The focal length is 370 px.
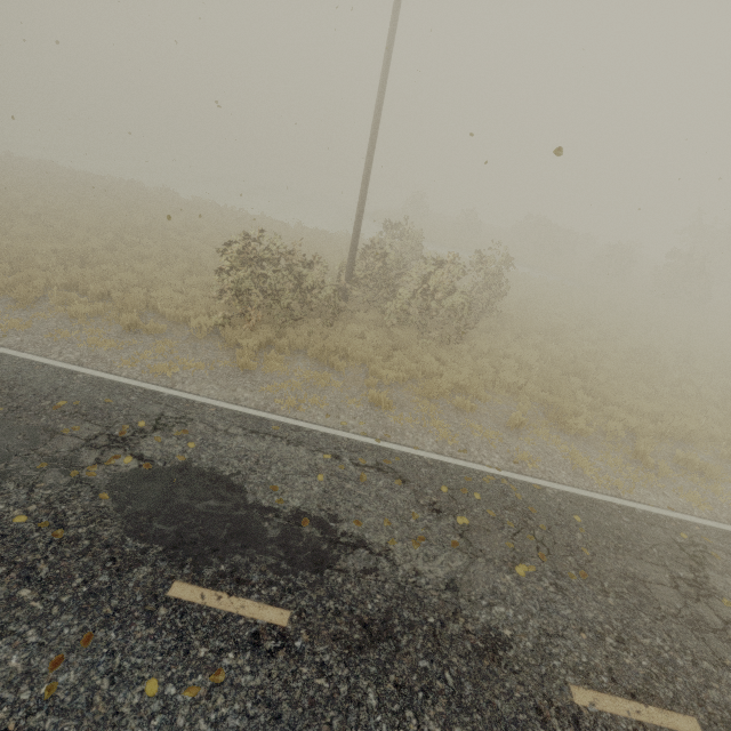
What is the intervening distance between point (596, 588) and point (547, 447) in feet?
12.0

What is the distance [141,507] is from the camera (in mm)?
5332

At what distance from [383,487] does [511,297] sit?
15896 millimetres

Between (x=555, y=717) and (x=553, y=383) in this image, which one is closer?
(x=555, y=717)

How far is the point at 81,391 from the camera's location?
7.26m

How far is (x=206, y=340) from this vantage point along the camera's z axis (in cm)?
1010

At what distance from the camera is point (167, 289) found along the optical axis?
444 inches

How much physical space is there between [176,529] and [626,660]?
6.27 meters

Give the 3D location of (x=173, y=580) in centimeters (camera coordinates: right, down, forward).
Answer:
(-241, 270, 458)

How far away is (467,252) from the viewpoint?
93.8ft

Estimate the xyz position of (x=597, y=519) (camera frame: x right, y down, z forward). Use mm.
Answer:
(4367, 2886, 6867)

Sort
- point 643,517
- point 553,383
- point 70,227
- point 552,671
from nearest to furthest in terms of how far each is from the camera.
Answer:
point 552,671, point 643,517, point 553,383, point 70,227

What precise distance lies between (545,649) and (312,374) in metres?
7.08

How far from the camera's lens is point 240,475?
617 cm

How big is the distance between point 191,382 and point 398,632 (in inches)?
259

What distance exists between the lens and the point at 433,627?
15.3 ft

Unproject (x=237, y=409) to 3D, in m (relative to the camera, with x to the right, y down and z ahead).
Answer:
(-2.71, 0.93, 7.70)

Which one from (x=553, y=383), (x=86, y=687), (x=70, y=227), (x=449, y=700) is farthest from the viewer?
(x=70, y=227)

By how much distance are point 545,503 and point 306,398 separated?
5.46 meters

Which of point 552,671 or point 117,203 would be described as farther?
point 117,203

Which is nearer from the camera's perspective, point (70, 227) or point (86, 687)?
point (86, 687)
